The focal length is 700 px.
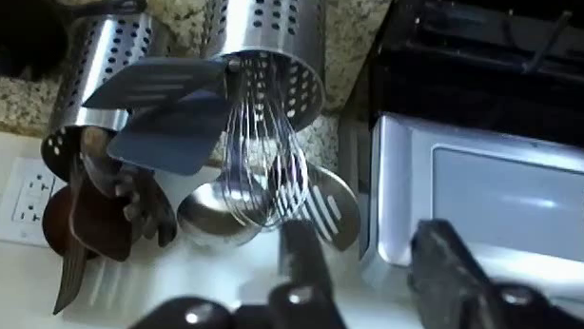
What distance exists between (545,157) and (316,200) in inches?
10.58

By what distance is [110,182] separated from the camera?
0.632 meters

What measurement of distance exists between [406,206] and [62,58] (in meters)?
0.429

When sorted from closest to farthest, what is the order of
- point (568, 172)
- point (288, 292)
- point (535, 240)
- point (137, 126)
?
point (288, 292) → point (137, 126) → point (535, 240) → point (568, 172)

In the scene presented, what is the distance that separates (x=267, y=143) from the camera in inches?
26.34

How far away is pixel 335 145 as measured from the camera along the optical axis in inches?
34.07

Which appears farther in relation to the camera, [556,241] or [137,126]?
[556,241]

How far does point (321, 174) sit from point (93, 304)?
10.96 inches

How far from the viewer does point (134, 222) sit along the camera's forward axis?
610 mm

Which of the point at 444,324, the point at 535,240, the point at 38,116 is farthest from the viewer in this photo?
the point at 38,116

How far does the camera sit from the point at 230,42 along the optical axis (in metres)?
0.609

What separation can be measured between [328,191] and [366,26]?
0.247 metres

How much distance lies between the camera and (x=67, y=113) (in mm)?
700

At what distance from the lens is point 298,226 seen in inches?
6.38

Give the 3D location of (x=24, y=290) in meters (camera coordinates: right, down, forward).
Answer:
(-0.275, 0.130, 0.693)

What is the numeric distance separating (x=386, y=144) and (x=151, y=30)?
28.8cm

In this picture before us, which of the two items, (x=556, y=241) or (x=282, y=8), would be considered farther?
(x=556, y=241)

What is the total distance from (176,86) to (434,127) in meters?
0.300

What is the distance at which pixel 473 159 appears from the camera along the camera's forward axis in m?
0.728

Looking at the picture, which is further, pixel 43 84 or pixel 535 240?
pixel 43 84

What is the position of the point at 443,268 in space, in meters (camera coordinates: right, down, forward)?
(0.033, 0.023, 0.153)

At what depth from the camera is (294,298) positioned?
0.125 meters

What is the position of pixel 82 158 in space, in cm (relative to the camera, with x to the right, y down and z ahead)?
(-19.9, -0.6, 64.9)
